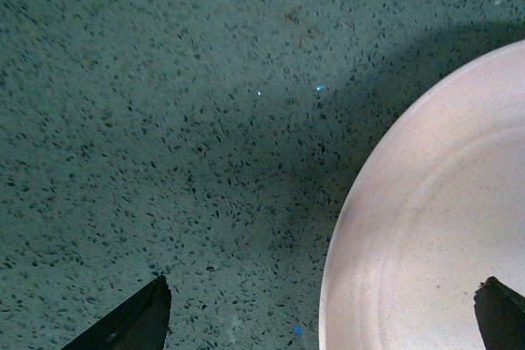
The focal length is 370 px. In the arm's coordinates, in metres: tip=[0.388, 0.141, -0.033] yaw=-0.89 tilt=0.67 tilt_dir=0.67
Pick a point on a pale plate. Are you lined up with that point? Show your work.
Pale plate: pixel (470, 192)
Where the gripper would land if it went straight down: (305, 283)
Error right in the image: about 0.071 m
Error up in the image: about 0.040 m
Image right, in the arm's axes = (cos(yaw), sin(yaw)) = (cos(-0.89), sin(-0.89)) = (0.629, -0.777)
Image up, in the arm's axes = (-sin(yaw), cos(yaw)) = (0.777, 0.629)
Move = error right * image right + error up * image up = 0.071 * (0.629, -0.777) + 0.040 * (0.777, 0.629) = (0.076, -0.030) m
Target = tip + move = (0.388, 0.141) + (0.076, -0.030) = (0.464, 0.111) m
Length of the move = sqrt(0.076^2 + (-0.030)^2) = 0.082 m
Lined up (within 0.02 m)? 0.082 >= 0.02, so no
